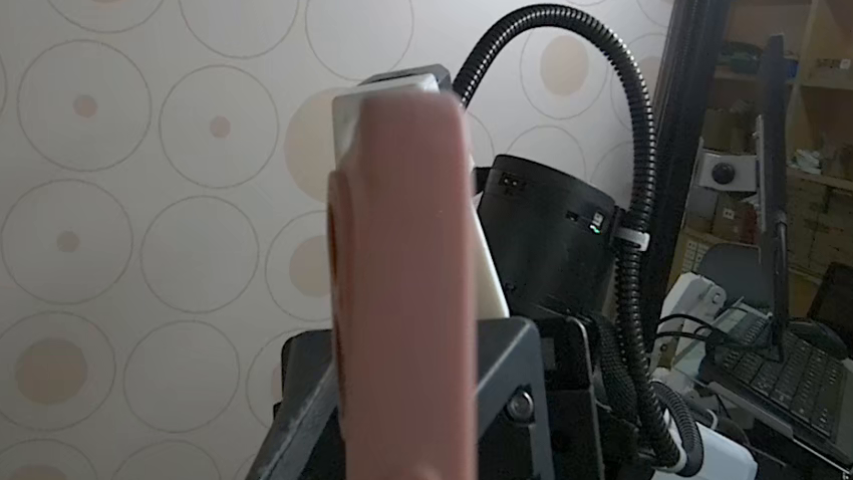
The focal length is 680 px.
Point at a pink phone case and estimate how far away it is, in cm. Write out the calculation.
Pixel: (397, 186)
Edges: (341, 422), (474, 419)
Apparent size = sqrt((474 - 341)^2 + (422 - 419)^2) = 133 px
Real size ≈ 1.2 cm
Depth = focal length * real size / apparent size = 680 * 1.2 / 133 = 6.1 cm
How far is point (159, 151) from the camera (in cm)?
59.8
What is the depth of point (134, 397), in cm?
62.3
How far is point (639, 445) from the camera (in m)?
0.310
